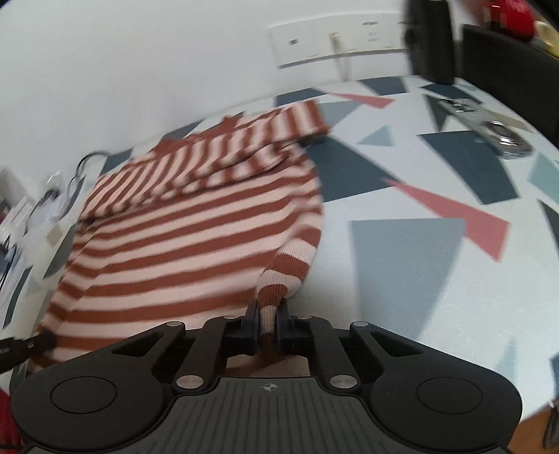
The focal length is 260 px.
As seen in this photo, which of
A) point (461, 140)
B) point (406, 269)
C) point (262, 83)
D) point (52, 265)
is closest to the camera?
point (406, 269)

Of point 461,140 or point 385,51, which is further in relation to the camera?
point 385,51

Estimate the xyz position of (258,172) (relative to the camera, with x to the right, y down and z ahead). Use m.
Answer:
(-0.010, -0.084, 0.299)

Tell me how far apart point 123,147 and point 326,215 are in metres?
0.593

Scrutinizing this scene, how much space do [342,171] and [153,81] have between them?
48.2 centimetres

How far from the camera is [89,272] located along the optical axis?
26.6cm

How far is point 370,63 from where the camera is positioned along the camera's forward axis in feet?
1.437

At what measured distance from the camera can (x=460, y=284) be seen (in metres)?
0.153

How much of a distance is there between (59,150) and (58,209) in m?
0.192

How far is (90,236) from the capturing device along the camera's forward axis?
32.5 centimetres

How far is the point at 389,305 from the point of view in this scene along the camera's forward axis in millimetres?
165

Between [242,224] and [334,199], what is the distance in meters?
0.093

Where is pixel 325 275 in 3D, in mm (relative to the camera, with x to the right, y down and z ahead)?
(45, 24, 196)

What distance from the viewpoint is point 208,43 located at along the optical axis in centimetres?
41.3

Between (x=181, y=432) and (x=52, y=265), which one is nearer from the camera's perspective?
(x=181, y=432)

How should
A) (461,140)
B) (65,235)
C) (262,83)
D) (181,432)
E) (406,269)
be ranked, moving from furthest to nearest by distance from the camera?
(262,83)
(65,235)
(461,140)
(406,269)
(181,432)

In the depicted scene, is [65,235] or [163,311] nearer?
[163,311]

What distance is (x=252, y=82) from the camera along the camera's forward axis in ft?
1.592

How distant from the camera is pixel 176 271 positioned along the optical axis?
0.703 feet

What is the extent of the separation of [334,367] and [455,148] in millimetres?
322

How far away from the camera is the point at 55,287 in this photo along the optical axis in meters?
0.318

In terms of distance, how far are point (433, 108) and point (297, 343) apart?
16.83 inches

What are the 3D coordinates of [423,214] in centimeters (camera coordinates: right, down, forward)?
(14.1, -2.7, 20.3)
